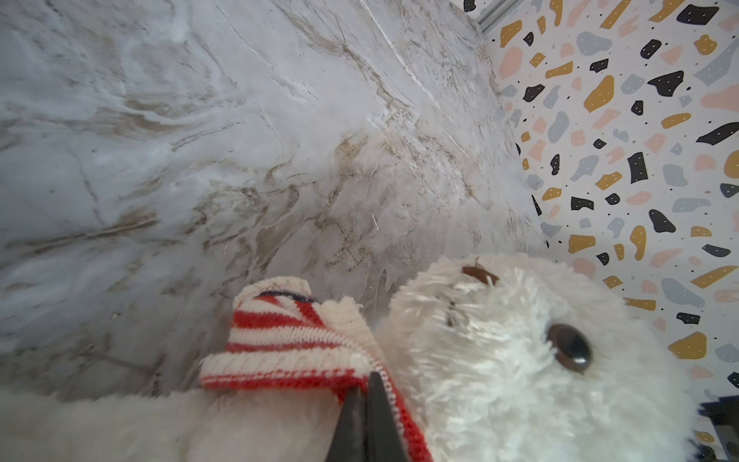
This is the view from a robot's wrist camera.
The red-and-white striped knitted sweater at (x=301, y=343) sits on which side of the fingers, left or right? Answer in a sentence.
To line up with the red-and-white striped knitted sweater, the gripper must shift left.
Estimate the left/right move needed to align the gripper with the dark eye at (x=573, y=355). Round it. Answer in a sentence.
The off-center distance of the dark eye at (x=573, y=355) from the gripper centerline is 3 in right.
